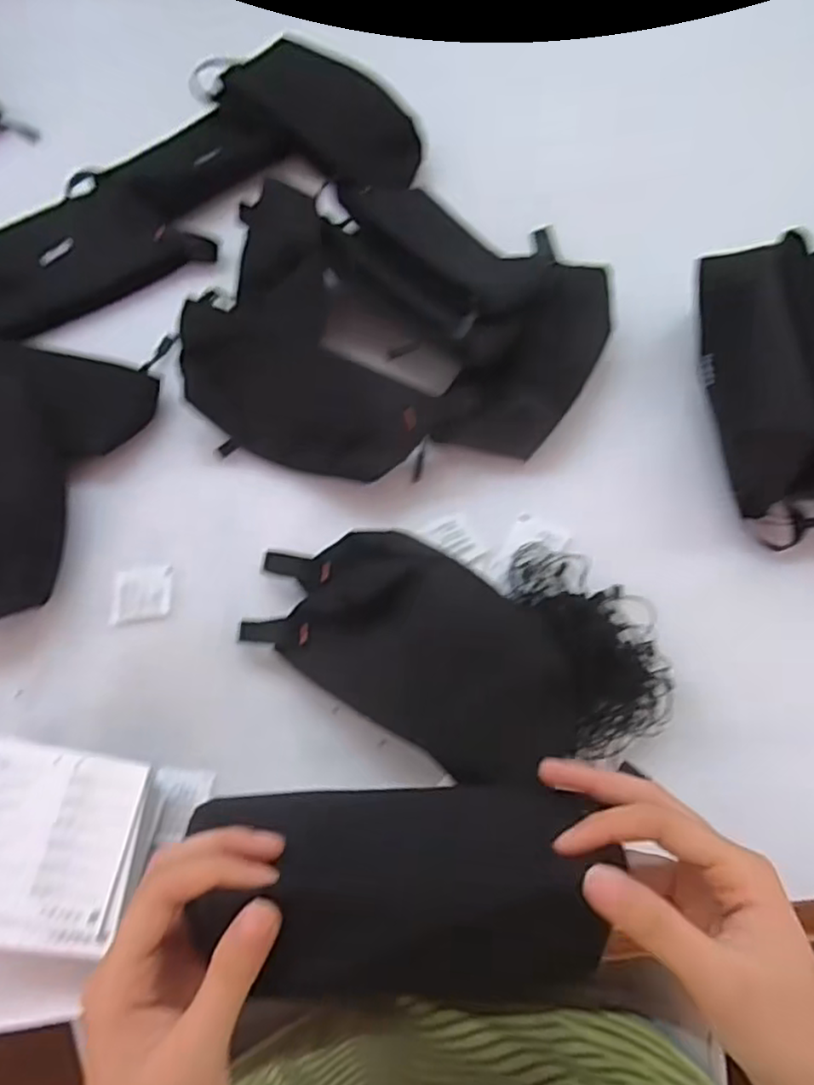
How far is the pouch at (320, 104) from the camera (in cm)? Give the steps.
Edge pixels: (237, 64), (409, 186)
Real span ≈ 19.2 cm
Span in the image = sqrt((409 - 237)^2 + (186 - 64)^2) = 211 px
Focal length ≈ 670 px
Depth = focal length * real span / span in the image = 670 * 19.2 / 211 = 61.0 cm
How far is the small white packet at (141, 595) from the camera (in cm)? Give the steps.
Edge pixels: (112, 595), (172, 595)
Real span ≈ 4.2 cm
Span in the image = 172 - 112 = 60 px
Depth = focal length * real span / span in the image = 670 * 4.2 / 60 = 46.9 cm
